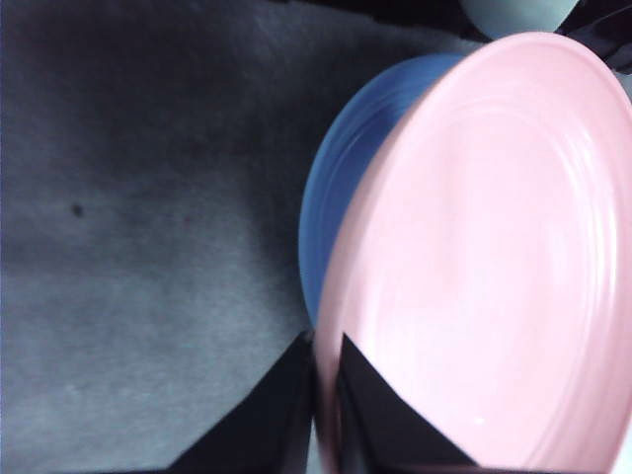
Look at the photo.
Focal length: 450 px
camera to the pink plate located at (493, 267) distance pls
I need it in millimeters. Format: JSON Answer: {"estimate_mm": 191}
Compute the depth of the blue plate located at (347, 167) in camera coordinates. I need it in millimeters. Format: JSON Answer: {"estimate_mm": 217}
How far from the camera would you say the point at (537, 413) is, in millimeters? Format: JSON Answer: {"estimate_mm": 207}
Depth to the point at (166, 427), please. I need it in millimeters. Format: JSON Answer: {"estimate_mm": 198}
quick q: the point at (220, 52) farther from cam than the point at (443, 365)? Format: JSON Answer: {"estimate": true}
